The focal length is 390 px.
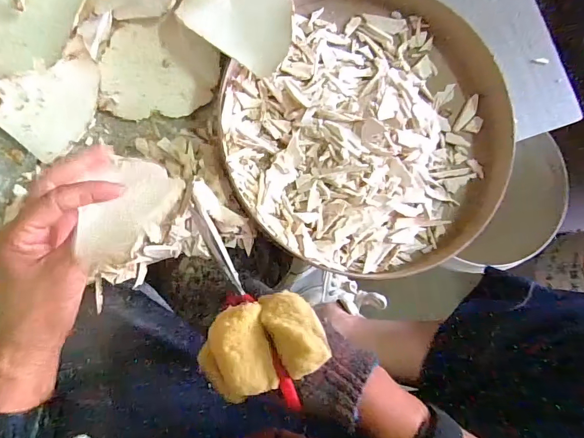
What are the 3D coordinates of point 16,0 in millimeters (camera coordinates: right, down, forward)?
(-245, -193, 315)

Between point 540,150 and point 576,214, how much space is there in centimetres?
36.6

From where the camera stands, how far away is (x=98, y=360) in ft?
1.346

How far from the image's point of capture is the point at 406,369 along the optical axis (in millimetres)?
437

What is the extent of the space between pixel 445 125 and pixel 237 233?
0.261 metres

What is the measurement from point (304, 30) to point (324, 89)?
0.076 metres

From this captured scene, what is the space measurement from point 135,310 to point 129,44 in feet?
0.984

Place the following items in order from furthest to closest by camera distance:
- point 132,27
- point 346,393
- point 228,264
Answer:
1. point 132,27
2. point 228,264
3. point 346,393

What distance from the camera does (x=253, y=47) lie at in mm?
354

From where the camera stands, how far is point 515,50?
474 millimetres

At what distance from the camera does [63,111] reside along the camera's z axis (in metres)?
0.352

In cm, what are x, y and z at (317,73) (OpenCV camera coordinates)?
(2.6, -15.4, 40.2)

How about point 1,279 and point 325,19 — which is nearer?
point 1,279

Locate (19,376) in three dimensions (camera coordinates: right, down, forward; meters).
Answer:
(-0.176, 0.101, 0.242)

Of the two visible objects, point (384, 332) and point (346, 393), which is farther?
point (384, 332)

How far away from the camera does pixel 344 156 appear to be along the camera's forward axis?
0.393 metres

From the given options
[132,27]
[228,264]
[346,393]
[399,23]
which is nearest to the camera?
[346,393]

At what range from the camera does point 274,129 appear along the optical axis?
39.4cm

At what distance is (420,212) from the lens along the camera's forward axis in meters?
0.414

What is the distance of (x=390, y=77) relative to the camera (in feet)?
1.350

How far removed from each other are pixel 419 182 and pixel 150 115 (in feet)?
0.948

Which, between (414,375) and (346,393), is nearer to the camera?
(346,393)

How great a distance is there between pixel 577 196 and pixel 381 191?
0.762 metres
